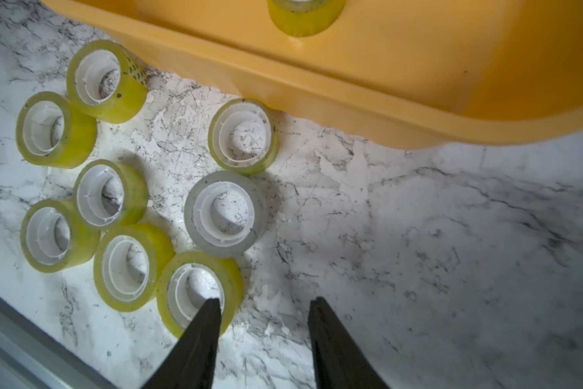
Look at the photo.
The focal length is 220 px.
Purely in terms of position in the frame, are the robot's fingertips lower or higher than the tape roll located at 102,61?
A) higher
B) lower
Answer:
B)
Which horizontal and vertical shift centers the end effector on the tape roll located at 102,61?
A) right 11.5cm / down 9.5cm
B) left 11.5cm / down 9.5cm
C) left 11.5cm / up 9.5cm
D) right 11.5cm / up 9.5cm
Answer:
C)
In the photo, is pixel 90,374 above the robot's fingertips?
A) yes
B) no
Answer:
B)
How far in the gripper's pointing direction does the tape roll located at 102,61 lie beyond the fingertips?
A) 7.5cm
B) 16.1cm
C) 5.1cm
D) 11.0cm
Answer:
D)
